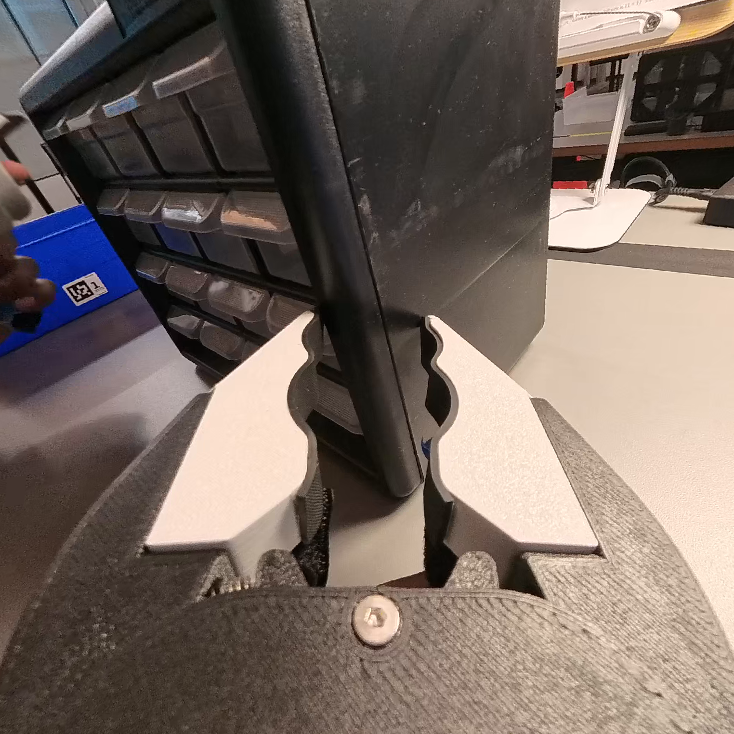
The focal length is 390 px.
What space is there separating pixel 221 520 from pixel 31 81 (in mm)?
265

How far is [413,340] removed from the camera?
0.507ft

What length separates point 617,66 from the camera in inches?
73.32

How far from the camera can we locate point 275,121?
0.096 metres

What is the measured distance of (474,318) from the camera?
0.611 ft

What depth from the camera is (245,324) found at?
0.238 metres

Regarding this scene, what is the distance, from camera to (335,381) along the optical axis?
183mm

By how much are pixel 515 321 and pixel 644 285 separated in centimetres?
15.4

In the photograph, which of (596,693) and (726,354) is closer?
(596,693)

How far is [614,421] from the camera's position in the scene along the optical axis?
0.211m

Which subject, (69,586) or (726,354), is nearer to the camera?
(69,586)

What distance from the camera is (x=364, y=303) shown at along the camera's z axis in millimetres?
128

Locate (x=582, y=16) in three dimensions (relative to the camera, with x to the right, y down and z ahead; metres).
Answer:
(0.204, -0.332, 0.347)

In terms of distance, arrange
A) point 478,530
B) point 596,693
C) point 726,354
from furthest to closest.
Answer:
point 726,354
point 478,530
point 596,693

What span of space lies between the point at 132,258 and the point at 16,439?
0.605 ft

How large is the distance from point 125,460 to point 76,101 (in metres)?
0.217

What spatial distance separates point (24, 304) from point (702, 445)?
1.455 ft

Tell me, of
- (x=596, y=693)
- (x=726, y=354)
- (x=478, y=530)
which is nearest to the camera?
(x=596, y=693)

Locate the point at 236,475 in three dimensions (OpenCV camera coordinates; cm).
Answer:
(-2.5, 2.0, 7.5)

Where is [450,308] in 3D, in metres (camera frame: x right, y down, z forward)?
(0.037, -0.026, 0.168)

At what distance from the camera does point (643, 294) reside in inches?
11.42

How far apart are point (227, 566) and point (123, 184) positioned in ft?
0.825
